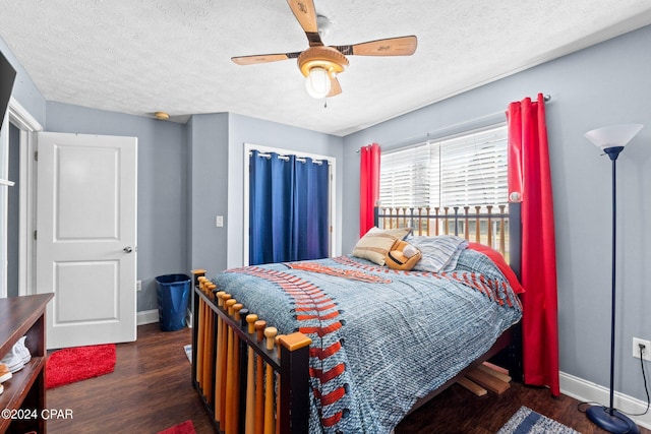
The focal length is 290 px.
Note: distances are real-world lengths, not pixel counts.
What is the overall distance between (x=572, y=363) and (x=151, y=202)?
4111 millimetres

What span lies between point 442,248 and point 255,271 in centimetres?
142

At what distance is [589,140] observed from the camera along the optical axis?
1.89m

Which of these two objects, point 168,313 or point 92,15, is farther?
point 168,313

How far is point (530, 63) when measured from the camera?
2.17 metres

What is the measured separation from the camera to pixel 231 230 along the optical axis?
10.6 ft

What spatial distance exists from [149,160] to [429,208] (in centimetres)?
314

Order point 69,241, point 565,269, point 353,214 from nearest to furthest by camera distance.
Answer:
point 565,269, point 69,241, point 353,214

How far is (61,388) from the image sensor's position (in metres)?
2.01

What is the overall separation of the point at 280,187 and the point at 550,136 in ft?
8.55

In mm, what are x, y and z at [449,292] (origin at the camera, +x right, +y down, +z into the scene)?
(726, 442, 1723)

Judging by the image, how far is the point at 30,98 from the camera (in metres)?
2.41

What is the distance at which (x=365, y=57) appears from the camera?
211 cm

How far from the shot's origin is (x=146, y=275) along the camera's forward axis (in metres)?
3.34

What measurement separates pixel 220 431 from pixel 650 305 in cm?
252

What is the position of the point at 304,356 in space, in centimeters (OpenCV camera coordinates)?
(-7, 48, 101)

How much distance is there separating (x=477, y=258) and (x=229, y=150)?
8.58 feet

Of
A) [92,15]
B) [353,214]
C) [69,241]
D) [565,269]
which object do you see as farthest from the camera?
[353,214]

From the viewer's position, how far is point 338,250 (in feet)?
13.3

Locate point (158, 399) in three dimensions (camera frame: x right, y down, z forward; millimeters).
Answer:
(-1091, 1193, 1912)

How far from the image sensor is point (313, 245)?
151 inches

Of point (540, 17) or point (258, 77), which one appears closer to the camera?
point (540, 17)
